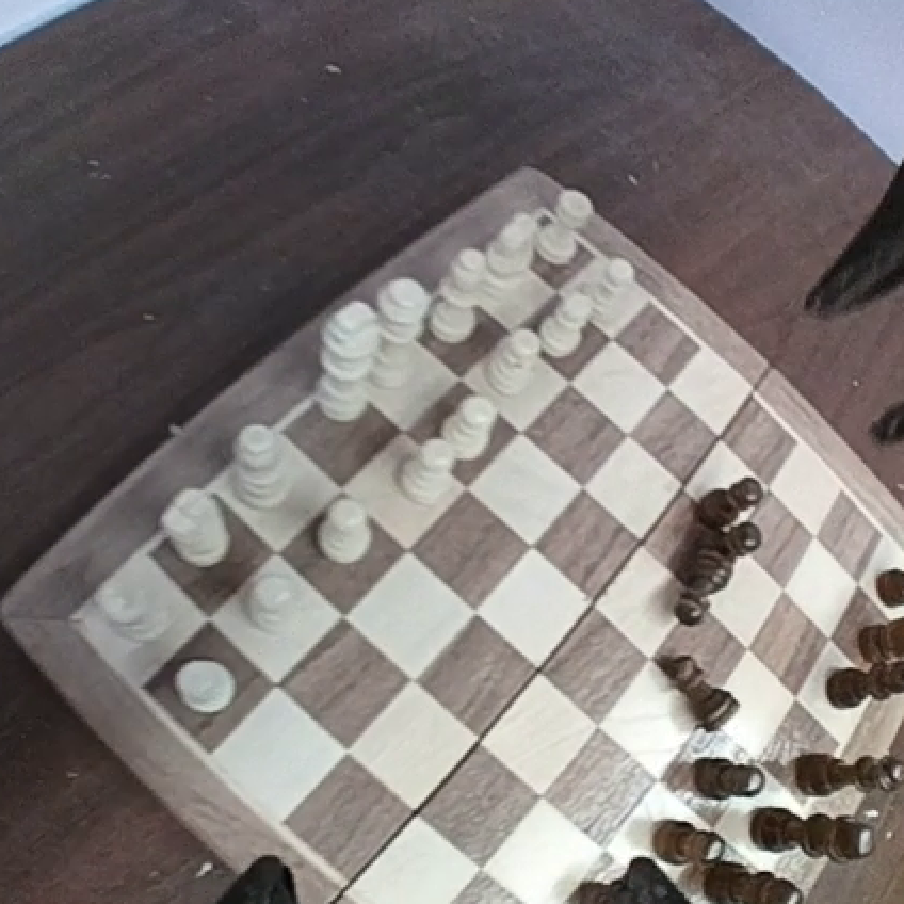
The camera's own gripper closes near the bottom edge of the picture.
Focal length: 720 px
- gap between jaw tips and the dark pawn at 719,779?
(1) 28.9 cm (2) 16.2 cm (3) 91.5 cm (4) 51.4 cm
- (2)
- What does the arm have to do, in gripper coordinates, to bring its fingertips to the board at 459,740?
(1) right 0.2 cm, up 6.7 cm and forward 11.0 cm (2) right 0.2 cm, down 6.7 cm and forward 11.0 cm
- (2)
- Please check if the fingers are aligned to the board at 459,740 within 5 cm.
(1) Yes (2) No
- (2)
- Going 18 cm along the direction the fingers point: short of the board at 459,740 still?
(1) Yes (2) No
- (2)
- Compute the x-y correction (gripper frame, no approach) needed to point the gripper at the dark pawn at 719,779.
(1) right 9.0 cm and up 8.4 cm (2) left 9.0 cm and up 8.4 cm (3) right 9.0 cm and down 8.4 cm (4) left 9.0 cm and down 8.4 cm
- (3)
